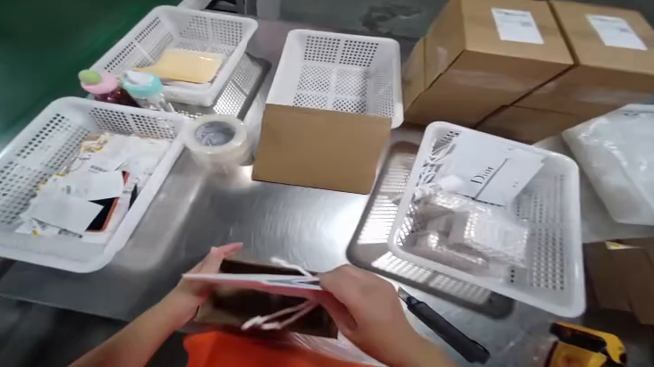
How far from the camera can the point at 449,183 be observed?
2.214ft

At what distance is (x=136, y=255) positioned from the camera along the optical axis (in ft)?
1.904

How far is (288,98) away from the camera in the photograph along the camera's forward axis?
738 mm

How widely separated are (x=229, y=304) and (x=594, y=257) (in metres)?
0.705

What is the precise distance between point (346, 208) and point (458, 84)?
437 millimetres

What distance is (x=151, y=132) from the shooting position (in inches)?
24.30

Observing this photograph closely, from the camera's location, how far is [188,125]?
0.537 m

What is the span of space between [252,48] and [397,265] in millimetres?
3359

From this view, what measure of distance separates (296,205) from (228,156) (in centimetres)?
20.3

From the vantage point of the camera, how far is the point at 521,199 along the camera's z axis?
72.0cm

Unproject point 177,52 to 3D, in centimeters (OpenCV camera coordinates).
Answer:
(-43.2, -50.3, 72.2)

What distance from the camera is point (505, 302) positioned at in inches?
24.71

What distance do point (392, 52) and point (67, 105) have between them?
31.95 inches

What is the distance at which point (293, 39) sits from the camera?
0.721 metres

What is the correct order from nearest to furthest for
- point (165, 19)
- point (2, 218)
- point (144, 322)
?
point (144, 322) < point (2, 218) < point (165, 19)

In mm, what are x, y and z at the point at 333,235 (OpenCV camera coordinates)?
(9, 139, 611)

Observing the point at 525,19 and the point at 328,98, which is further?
the point at 328,98

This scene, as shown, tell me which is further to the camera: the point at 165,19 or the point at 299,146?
the point at 165,19

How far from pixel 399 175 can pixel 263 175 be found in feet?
1.090

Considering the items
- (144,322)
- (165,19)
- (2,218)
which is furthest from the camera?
(165,19)

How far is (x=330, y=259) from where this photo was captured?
590 millimetres

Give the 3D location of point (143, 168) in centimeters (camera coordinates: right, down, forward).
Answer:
(-41.6, -4.2, 59.7)

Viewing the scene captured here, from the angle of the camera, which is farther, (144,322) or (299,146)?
(299,146)
